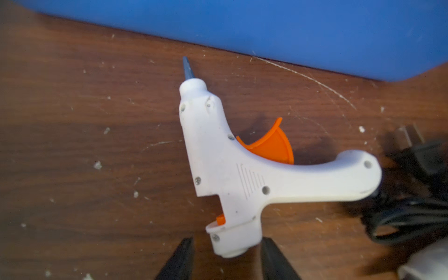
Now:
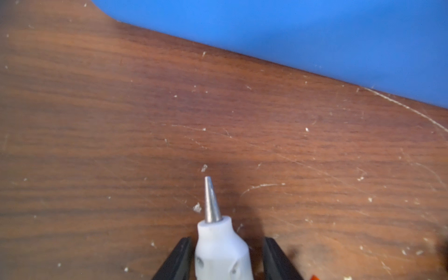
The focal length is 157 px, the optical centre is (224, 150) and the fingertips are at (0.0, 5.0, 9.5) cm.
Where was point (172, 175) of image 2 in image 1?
[76, 138]
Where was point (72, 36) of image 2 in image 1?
out of view
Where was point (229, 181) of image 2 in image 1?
[129, 141]
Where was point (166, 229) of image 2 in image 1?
[67, 186]
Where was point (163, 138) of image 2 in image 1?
[70, 107]
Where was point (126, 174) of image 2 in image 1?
[31, 139]
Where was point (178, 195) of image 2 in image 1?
[81, 155]
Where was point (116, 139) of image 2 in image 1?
[24, 110]
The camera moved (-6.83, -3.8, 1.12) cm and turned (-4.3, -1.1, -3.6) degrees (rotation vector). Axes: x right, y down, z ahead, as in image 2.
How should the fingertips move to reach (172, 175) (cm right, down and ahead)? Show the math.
Same point in image 1: (76, 138)
Lens distortion: small
Without the rotation = (76, 138) rotated by (4.3, 1.1, 3.6) degrees = (81, 117)
Disparity in x = 81 - 172 = -91 px
Pixels from centre = 81 - 224 = -143 px
Depth = (focal length * move right - pixels from centre * move ahead) / disparity = (157 * (-6.83) - (-143) * 1.12) / (-91) = (-1072.31 - (-160.16)) / (-91) = -912.15 / (-91) = 10.0 cm
Right of the camera = (x - centre x) * depth / focal length = (172 - 224) * 10.0 / 157 = -3.3 cm
Down from the camera = (y - centre y) * depth / focal length = (175 - 150) * 10.0 / 157 = 1.6 cm
Offset = (right, down, depth) - fingertips = (-3.3, 1.6, 10.0) - (0.0, 5.0, 9.5) = (-3.3, -3.4, 0.5) cm
Between the fingers? no
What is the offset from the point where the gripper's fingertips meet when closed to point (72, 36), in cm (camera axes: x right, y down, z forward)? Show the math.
Same point in image 1: out of view, so can't triangulate
Depth by eye: about 10.8 cm
Right of the camera: about -10.4 cm
Down from the camera: about -7.4 cm
Offset = (right, down, depth) - fingertips = (-10.4, -7.4, 10.8) - (0.0, 5.0, 9.5) = (-10.4, -12.4, 1.3) cm
Between the fingers? no
